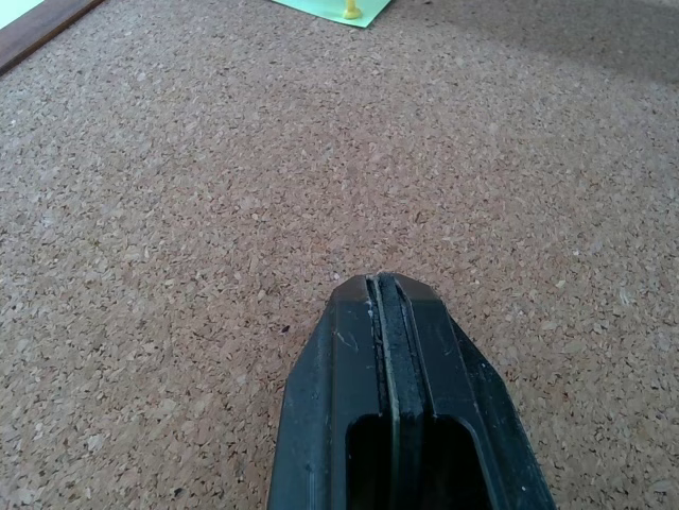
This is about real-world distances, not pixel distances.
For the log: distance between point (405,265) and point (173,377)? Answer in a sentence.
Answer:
Between point (405,265) and point (173,377), the distance is 6.4 cm.
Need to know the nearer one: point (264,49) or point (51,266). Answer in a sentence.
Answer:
Of point (51,266) and point (264,49), the one nearer the lens is point (51,266).
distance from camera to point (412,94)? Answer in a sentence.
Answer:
The z-distance from the camera to point (412,94) is 15.2 cm.
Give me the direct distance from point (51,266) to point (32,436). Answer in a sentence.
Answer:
distance from point (51,266) to point (32,436) is roughly 4.3 cm
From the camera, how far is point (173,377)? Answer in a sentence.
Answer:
The depth of point (173,377) is 9.5 cm.
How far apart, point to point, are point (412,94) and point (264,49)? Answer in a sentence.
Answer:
A string stretched from point (412,94) to point (264,49) would measure 6.2 cm.
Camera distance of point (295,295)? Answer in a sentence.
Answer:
Point (295,295) has a depth from the camera of 10.7 cm.
